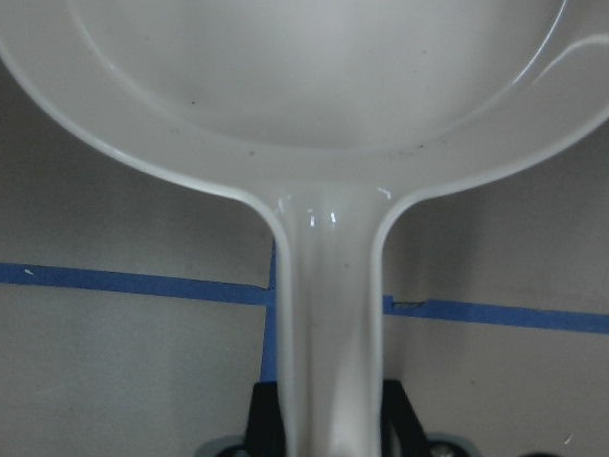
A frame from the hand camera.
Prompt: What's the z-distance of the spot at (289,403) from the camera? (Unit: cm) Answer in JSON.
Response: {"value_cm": 15.0}

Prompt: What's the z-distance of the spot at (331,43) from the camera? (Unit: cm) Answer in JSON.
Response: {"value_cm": 20.5}

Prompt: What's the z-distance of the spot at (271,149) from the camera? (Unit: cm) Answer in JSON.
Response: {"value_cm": 20.8}

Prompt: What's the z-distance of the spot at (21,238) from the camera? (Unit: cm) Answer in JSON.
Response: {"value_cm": 22.8}

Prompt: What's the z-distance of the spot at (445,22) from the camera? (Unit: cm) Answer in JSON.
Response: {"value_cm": 20.4}

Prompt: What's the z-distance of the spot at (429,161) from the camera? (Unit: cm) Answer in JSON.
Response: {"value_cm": 18.2}

